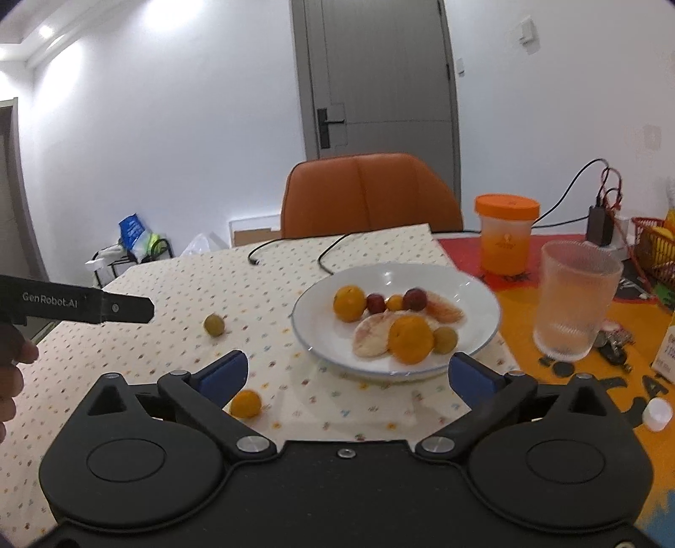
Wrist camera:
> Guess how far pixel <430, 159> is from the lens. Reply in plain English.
The depth of pixel <430, 159> is 1.65 m.
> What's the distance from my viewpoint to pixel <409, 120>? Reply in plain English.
In this image, the depth of pixel <409, 120> is roughly 1.56 m.
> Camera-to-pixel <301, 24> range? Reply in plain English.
Relative to the camera, pixel <301, 24> sits at a depth of 1.31 m.
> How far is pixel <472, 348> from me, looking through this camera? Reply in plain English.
Pixel <472, 348> appears at a camera distance of 0.23 m.
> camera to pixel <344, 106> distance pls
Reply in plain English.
The distance from the camera to pixel <344, 106> is 1.53 m.
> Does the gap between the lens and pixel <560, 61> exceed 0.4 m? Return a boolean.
True
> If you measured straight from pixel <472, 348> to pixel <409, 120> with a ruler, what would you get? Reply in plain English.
Pixel <409, 120> lies at a distance from pixel <472, 348> of about 1.64 m.
